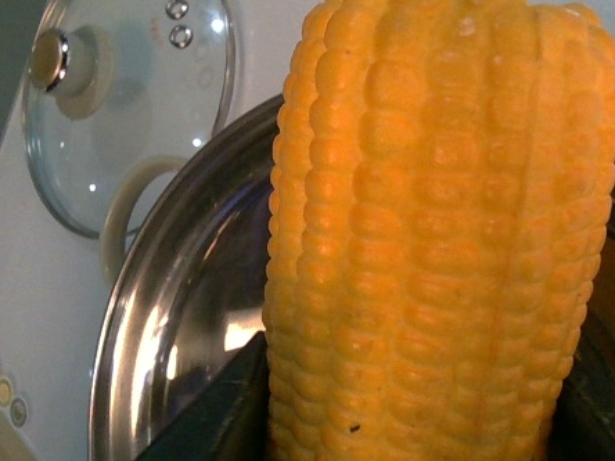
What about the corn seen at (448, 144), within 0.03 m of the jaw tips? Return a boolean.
false
